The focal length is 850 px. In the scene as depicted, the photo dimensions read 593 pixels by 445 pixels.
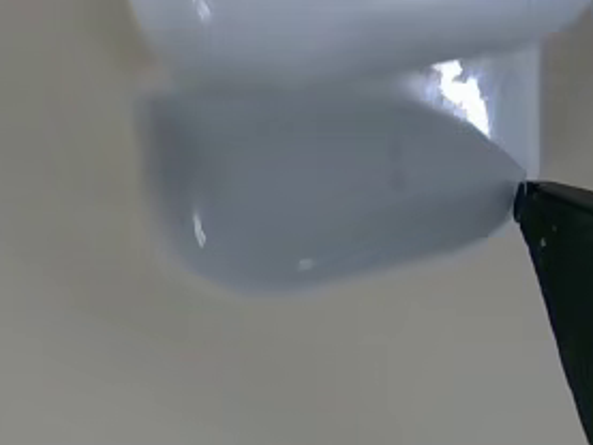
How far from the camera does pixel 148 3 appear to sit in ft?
0.262

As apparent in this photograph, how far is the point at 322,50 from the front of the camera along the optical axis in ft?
0.266

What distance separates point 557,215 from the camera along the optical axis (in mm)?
97

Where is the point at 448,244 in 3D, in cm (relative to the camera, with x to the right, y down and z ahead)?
(1.9, 0.3, 11.0)

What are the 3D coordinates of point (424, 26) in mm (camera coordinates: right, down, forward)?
(12, -19, 83)

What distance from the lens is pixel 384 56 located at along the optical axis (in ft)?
0.278

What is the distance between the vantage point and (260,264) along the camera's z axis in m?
0.108

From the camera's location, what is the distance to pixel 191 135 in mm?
103

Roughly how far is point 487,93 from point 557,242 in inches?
0.74

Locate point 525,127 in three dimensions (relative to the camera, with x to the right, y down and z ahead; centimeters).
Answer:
(2.8, -1.2, 10.8)

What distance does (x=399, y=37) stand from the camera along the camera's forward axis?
0.271 feet

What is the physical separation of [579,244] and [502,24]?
25mm

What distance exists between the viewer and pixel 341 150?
10.2 centimetres

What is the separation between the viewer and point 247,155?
0.101 meters
